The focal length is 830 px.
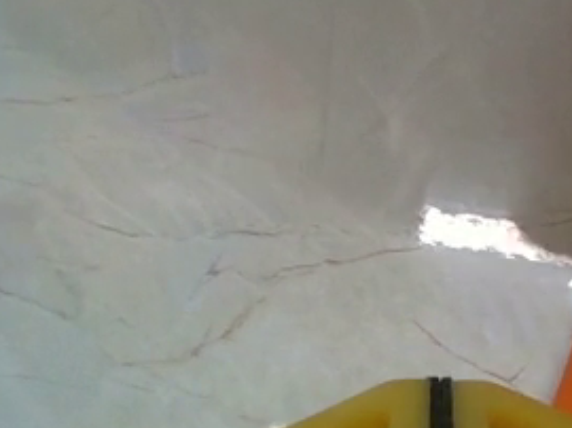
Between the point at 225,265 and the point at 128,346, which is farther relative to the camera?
the point at 128,346

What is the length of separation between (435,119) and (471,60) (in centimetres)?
1.0

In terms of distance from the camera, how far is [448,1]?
9.9 cm

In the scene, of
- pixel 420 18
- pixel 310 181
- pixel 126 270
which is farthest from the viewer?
pixel 126 270

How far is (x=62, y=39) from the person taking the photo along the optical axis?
5.29 inches

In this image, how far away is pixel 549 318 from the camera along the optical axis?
112 millimetres

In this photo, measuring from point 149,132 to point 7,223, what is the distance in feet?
0.139

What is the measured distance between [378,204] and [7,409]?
108mm

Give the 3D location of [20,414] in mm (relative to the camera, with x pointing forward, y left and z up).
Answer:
(188, 53, -40)

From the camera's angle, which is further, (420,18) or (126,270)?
(126,270)

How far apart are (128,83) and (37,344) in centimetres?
6.6

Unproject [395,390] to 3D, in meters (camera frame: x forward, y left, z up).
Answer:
(0.088, -0.011, -0.018)

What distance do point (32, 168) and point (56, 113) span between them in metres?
0.014

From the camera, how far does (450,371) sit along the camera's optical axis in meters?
0.126

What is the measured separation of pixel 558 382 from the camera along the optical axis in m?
0.117

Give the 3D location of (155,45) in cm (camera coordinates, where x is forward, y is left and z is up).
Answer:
(12.6, 1.9, 2.5)

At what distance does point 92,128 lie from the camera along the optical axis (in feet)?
0.459

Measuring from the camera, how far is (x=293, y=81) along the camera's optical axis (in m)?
0.116

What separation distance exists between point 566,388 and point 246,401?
0.058m

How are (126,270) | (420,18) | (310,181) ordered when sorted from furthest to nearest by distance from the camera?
(126,270), (310,181), (420,18)

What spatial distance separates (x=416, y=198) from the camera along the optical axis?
11.5 centimetres

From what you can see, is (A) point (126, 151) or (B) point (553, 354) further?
(A) point (126, 151)

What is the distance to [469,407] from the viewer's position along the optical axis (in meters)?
0.082
